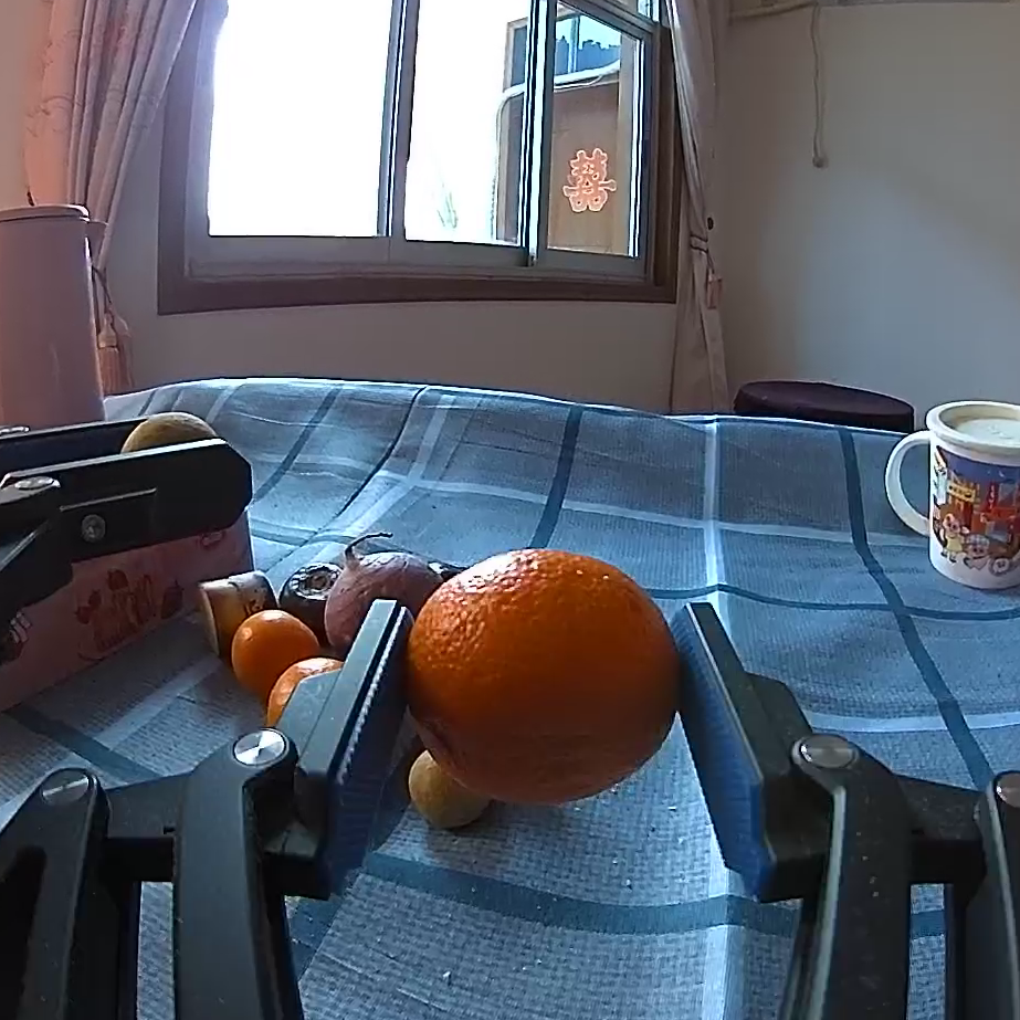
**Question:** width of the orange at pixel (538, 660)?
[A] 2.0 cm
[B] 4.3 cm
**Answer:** B

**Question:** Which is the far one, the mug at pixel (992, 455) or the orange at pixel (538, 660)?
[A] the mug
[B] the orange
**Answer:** A

